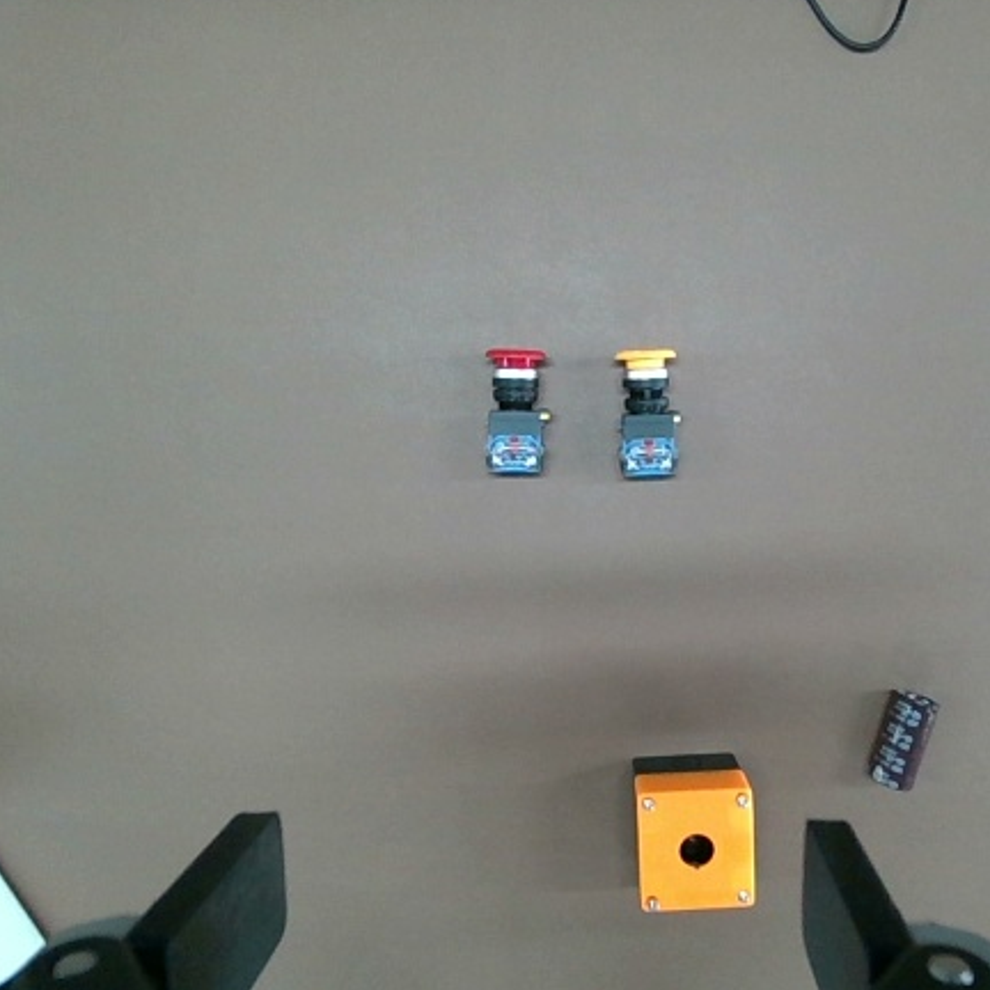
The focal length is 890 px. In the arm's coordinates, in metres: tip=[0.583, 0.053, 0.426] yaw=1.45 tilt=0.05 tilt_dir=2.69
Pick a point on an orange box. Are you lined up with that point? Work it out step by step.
Orange box: at (693, 800)
Spot straight below the gripper: (578, 563)
Offset right in the picture ≈ 0.070 m
Offset up in the picture ≈ -0.143 m
Picture right, in the arm's axes = (cos(yaw), sin(yaw)) = (cos(1.45), sin(1.45)) = (0.121, 0.993)
Picture up, in the arm's axes = (-sin(yaw), cos(yaw)) = (-0.993, 0.121)
Move = offset right × picture right + offset up × picture up = 0.070 × (0.121, 0.993) + (-0.143) × (-0.993, 0.121) = (0.150, 0.052) m
Target = tip + move = (0.583, 0.053) + (0.150, 0.052) = (0.733, 0.105) m
Distance to move = √(0.150² + 0.052²) = 0.159 m
Lined up (within 0.02 m)? 0.159 ≥ 0.02, so no
